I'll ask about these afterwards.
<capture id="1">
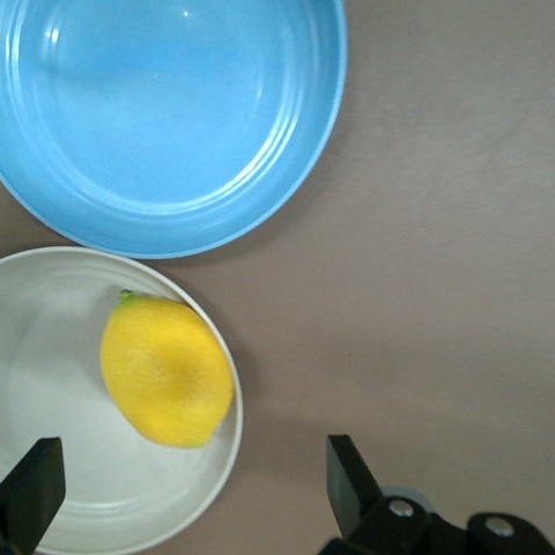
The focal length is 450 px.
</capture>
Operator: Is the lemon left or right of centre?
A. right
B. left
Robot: B
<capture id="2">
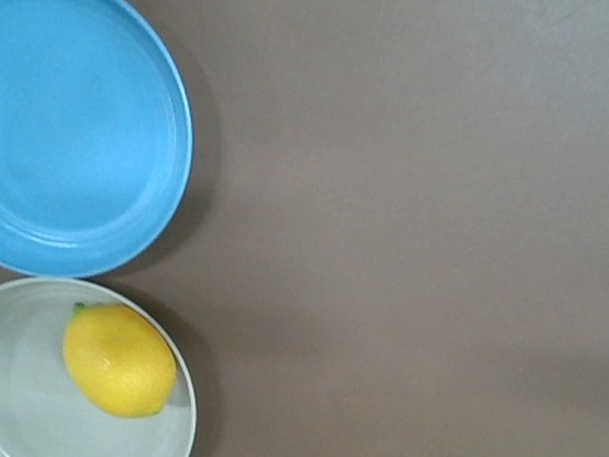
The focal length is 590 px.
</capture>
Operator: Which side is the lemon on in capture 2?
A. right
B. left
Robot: B
